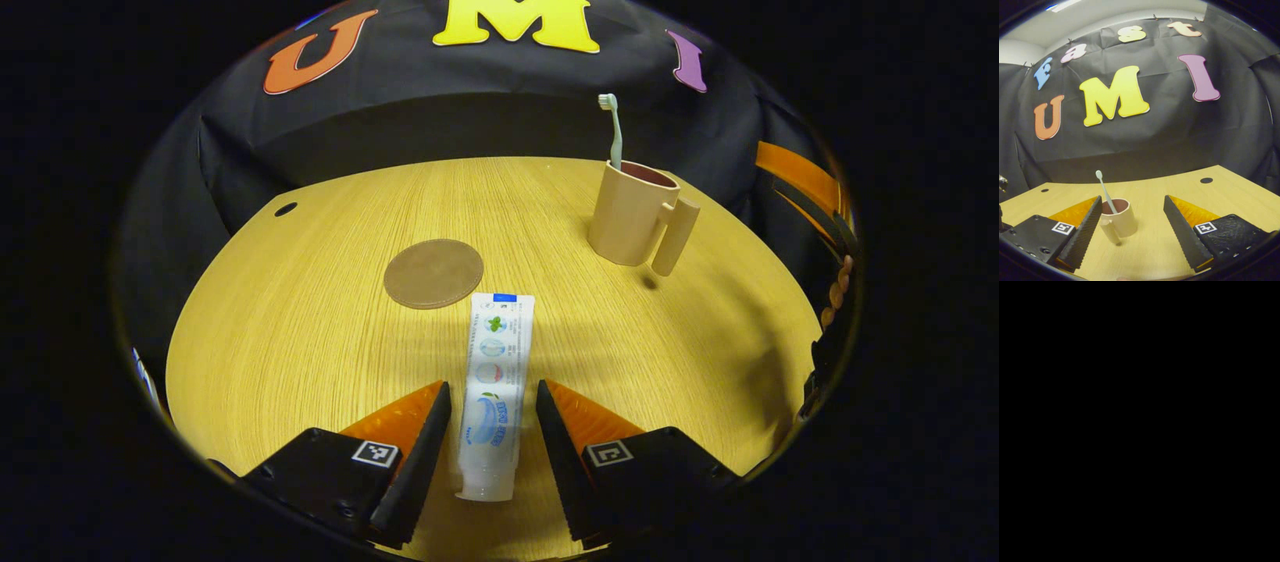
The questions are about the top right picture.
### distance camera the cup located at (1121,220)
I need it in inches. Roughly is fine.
8 in

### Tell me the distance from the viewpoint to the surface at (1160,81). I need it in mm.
552 mm

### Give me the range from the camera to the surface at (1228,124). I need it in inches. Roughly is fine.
20 in

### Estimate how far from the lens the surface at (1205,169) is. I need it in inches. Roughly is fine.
22 in

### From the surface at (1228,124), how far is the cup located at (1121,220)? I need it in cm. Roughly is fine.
63 cm

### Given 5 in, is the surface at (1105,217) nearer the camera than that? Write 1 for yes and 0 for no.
0

